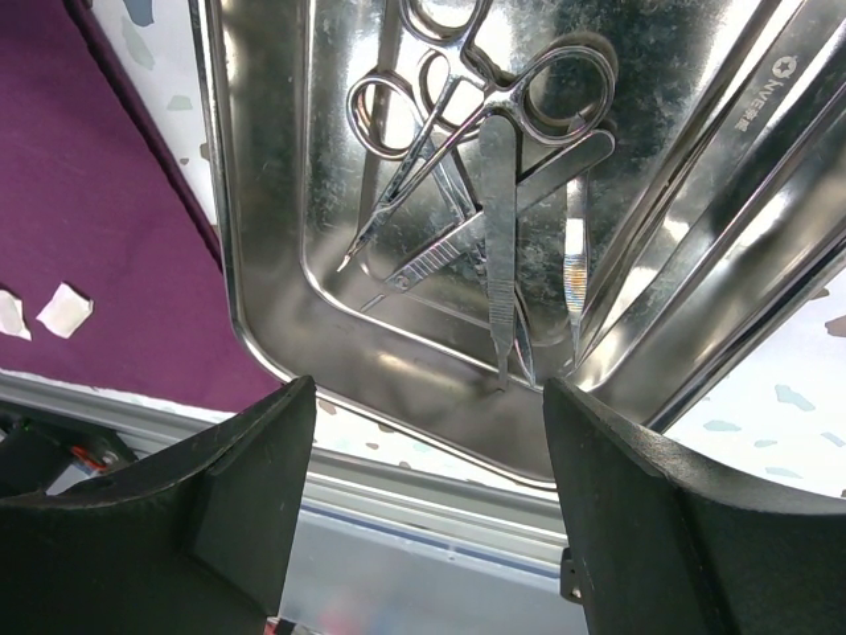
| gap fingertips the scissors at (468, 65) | 9.3 cm |
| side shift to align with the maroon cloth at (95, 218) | 16.9 cm to the left |
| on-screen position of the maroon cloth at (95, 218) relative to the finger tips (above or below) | above |
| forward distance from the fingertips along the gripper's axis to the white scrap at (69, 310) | 14.2 cm |
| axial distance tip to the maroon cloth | 12.5 cm |
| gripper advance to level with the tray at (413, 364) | 6.1 cm |
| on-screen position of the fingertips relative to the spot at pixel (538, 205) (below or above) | below |
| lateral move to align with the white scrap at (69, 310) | 23.8 cm to the left |
